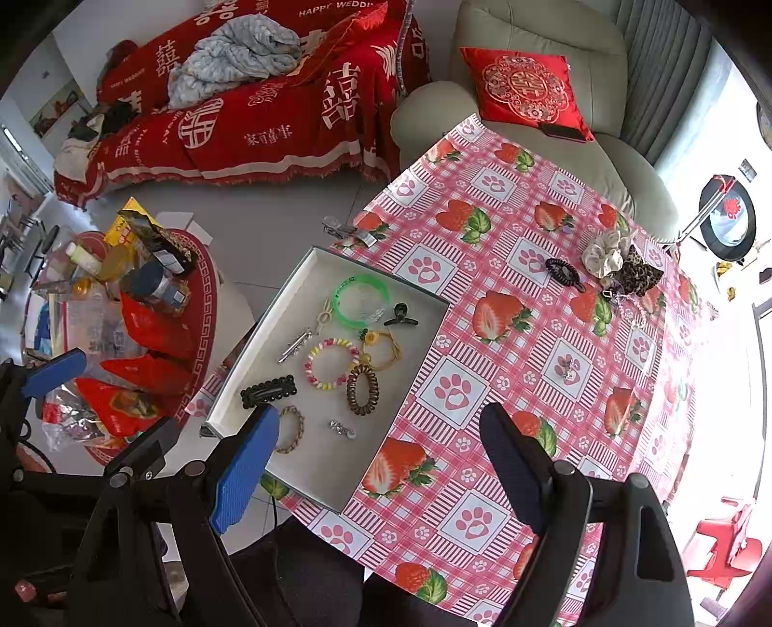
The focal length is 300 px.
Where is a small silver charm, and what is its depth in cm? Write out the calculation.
Location: (336, 425)
Opposite edges: (329, 422), (355, 437)
Apparent size = sqrt((355 - 329)**2 + (437 - 422)**2) = 30 px
Actual size ~ 3.6 cm
Depth = focal length * actual size / apparent size = 300 * 3.6 / 30 = 36.0 cm
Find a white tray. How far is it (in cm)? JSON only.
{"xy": [325, 469], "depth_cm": 33.2}
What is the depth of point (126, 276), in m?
0.535
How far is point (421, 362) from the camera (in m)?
0.372
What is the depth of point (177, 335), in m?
0.565
